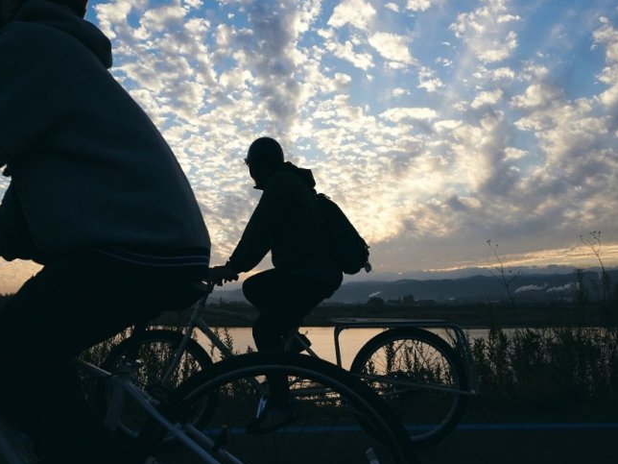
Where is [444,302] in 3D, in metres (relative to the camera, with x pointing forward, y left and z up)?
(62.66, -14.85, -7.67)

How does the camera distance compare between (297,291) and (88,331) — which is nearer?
(88,331)

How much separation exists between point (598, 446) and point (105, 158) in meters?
4.30

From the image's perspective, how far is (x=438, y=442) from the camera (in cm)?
460

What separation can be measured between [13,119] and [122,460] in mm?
1046

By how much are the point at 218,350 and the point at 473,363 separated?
2199mm

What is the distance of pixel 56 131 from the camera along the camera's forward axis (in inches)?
65.2

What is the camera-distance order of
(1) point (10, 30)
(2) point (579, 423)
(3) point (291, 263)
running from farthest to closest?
(2) point (579, 423) → (3) point (291, 263) → (1) point (10, 30)

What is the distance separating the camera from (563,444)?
14.6 feet

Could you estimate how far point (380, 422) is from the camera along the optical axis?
1.82 metres

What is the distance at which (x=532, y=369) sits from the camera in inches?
270

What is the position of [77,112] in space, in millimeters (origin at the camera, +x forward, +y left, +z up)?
(1658, 673, 345)

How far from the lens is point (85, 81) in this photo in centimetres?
169

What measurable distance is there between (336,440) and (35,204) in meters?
3.42

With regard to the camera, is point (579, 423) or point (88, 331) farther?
point (579, 423)

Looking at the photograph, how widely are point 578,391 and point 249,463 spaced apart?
4.31 meters

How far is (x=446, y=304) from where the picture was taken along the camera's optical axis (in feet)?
197

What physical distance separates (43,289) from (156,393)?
718mm

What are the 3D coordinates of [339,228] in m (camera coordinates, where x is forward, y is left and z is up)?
(4.60, -0.24, 0.03)

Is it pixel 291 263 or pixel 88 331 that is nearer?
pixel 88 331

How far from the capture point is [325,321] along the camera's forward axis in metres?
4.70

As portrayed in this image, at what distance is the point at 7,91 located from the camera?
62.1 inches

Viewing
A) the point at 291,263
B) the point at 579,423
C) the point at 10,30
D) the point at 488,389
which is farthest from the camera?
the point at 488,389
